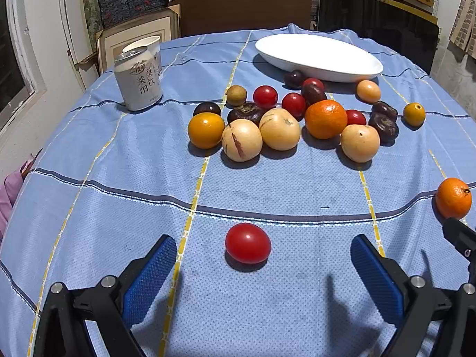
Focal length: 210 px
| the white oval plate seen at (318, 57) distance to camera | 40 cm |
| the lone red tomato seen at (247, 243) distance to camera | 13 cm |
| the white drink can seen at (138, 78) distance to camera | 24 cm |
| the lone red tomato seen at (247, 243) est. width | 3 cm |
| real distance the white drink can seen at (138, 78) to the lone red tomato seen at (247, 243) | 26 cm |
